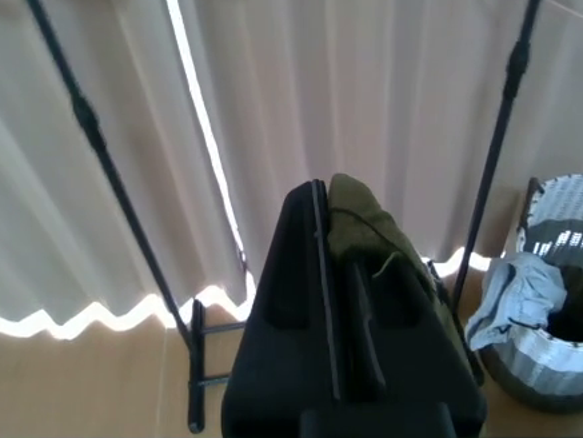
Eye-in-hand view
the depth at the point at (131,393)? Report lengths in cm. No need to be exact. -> approximately 123 cm
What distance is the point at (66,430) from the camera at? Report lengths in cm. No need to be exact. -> approximately 117 cm
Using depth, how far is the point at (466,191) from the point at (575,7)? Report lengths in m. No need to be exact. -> approximately 0.48 m
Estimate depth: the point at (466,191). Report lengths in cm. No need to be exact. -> approximately 118 cm
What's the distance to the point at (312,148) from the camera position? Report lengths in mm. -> approximately 1013 mm
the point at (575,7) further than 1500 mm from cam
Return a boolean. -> false
